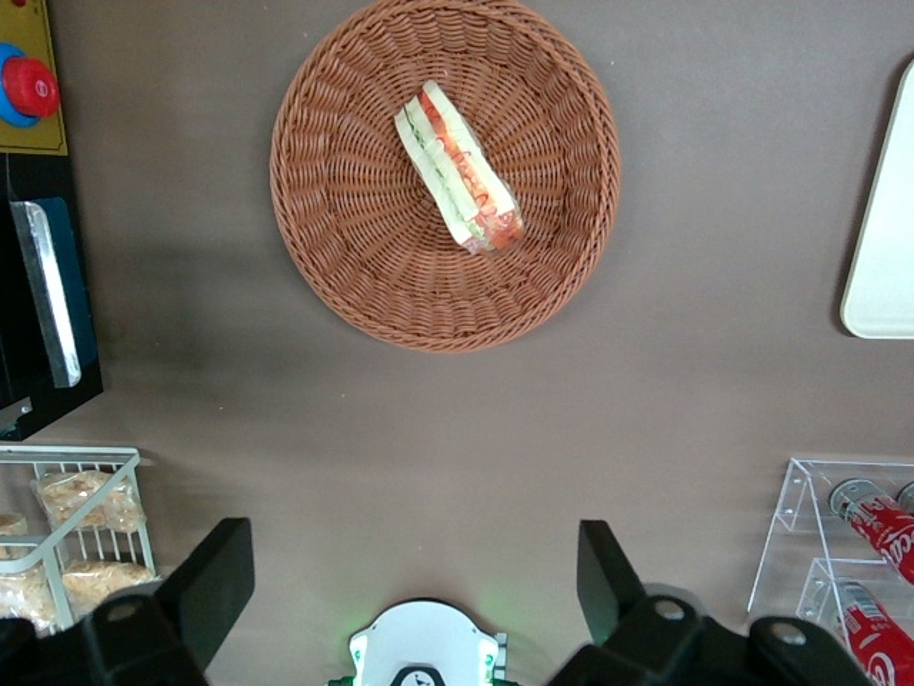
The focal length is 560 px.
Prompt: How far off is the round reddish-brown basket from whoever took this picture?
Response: 51.6cm

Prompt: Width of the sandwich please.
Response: 4.9cm

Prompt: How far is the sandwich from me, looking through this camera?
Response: 42.0cm

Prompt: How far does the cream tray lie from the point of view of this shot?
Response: 52.5cm

